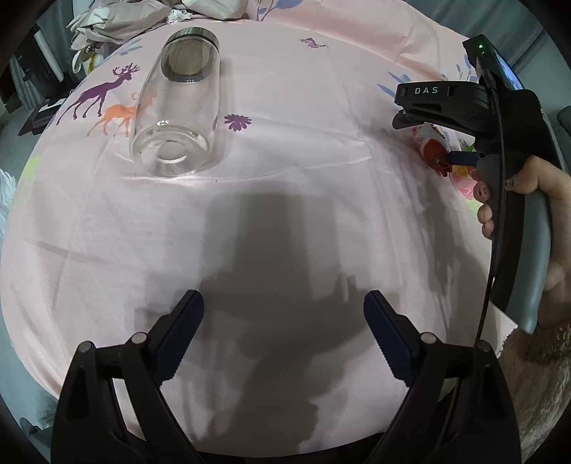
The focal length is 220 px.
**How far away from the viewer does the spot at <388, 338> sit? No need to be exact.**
8 cm

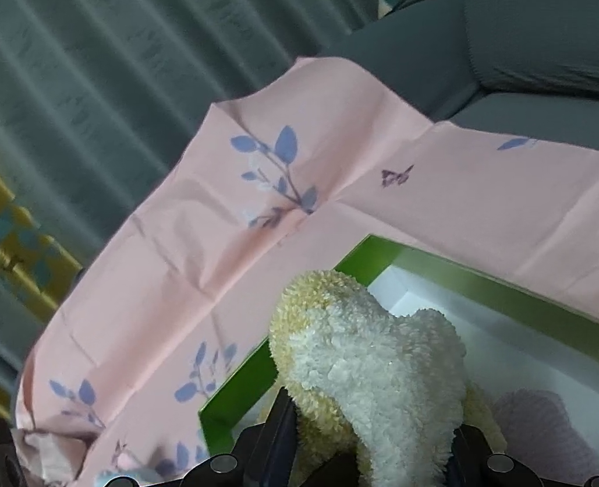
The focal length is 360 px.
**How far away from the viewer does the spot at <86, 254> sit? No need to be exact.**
97 cm

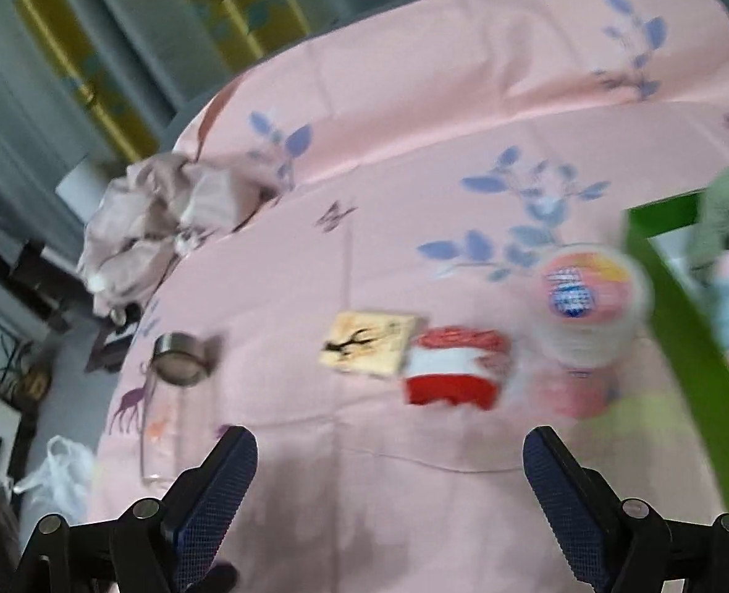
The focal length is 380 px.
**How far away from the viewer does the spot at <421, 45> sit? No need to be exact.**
47 cm

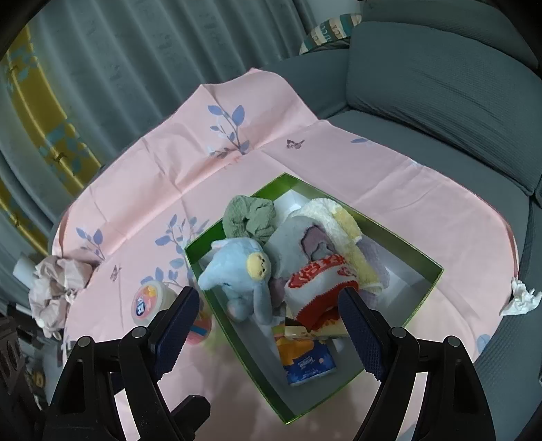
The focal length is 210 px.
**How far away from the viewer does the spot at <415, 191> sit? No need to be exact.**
33 cm

